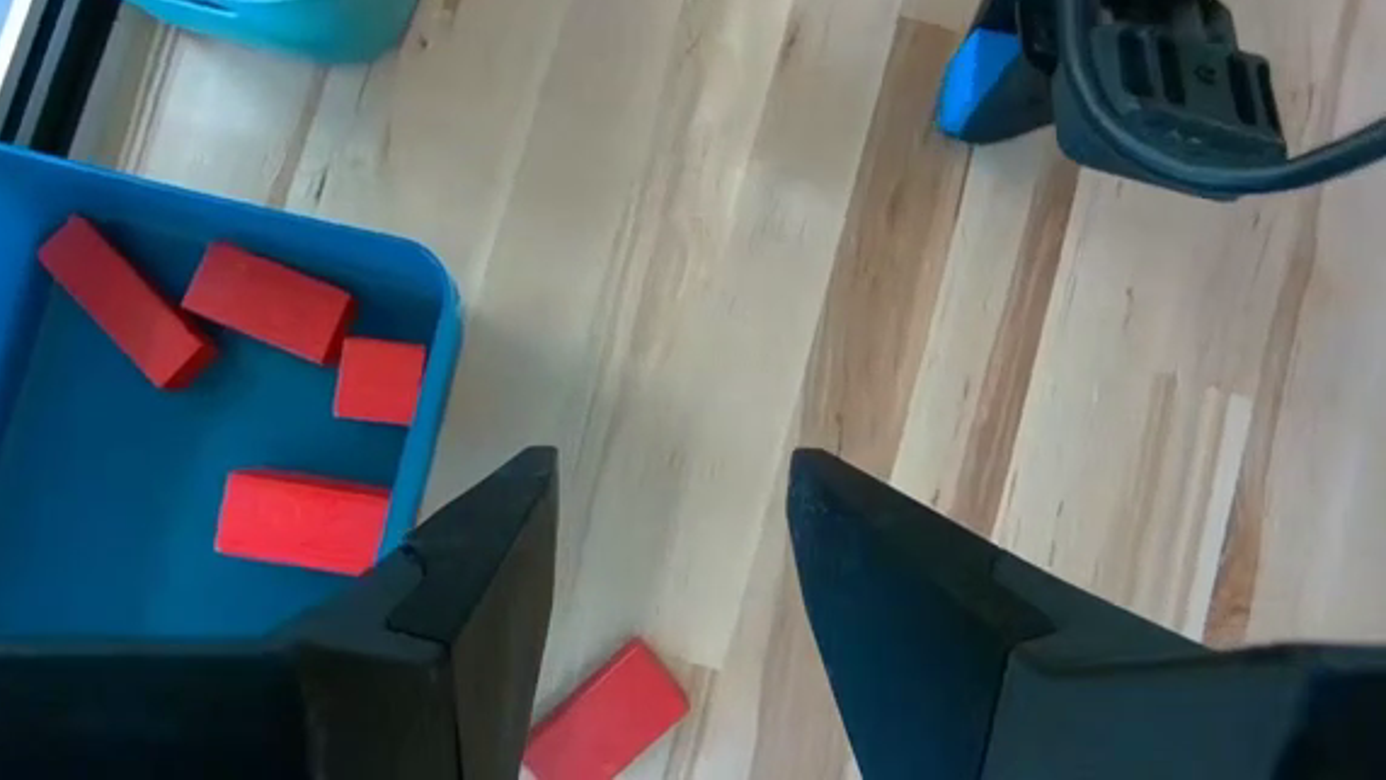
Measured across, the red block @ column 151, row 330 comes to 23 millimetres.
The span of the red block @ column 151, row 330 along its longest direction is 78 millimetres.
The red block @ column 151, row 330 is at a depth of 297 millimetres.
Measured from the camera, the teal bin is 268 millimetres away.
